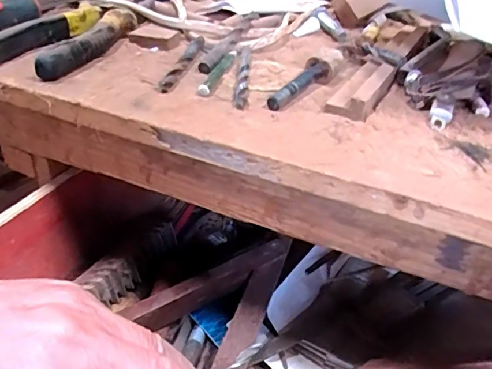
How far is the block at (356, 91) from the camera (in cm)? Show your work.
Opposite edges: (340, 115), (391, 65)
Physical size ≈ 4.8 cm
Size in the image = √((391 − 340)² + (115 − 65)²) = 71 px
Focal length ≈ 450 px
Distance from the camera = focal length × physical size ÷ size in the image = 450 × 4.8 ÷ 71 = 30.4 cm
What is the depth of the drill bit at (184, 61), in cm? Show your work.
Opposite edges: (203, 37), (160, 92)
Physical size ≈ 5.1 cm
Size in the image = √((203 − 160)² + (92 − 37)²) = 70 px
Distance from the camera = focal length × physical size ÷ size in the image = 450 × 5.1 ÷ 70 = 32.8 cm
